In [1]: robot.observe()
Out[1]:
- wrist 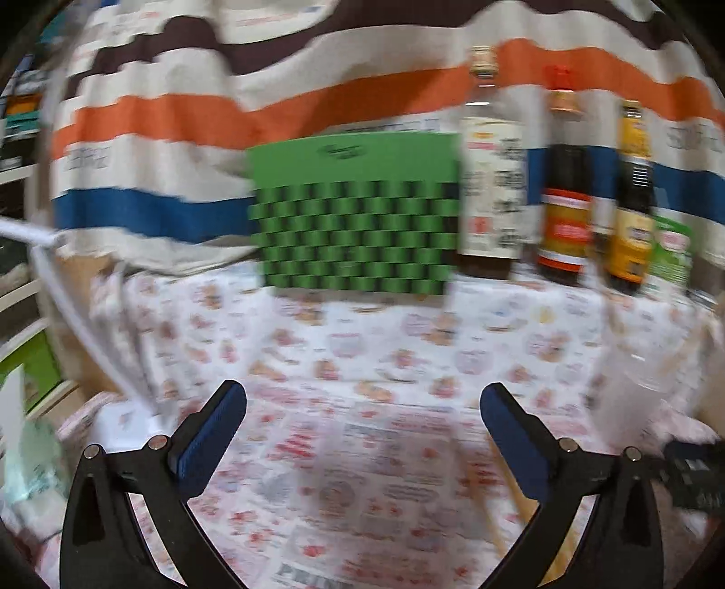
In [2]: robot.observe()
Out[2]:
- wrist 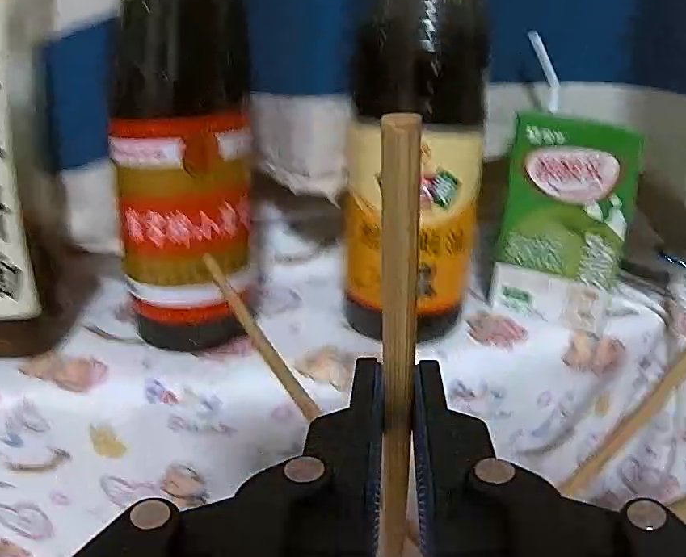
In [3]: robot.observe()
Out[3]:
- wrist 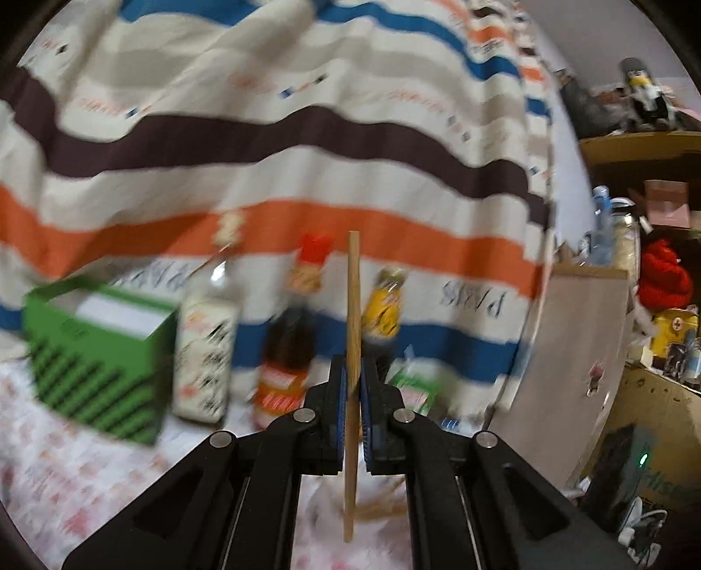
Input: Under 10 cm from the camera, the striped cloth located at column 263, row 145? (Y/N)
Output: N
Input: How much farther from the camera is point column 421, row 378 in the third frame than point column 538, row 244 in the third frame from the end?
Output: 13.8 cm
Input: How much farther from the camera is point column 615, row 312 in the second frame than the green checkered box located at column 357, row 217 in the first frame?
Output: 4.2 cm
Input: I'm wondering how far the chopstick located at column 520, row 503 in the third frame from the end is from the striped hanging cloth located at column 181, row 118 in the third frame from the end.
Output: 51.3 cm
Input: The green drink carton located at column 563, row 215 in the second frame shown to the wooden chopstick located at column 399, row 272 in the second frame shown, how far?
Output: 16.4 cm
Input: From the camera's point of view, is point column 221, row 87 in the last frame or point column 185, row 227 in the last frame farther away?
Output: Point column 185, row 227 in the last frame
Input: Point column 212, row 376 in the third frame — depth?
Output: 25.5 cm
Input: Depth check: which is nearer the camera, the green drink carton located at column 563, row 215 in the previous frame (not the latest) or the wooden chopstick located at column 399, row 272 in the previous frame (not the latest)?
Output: The wooden chopstick
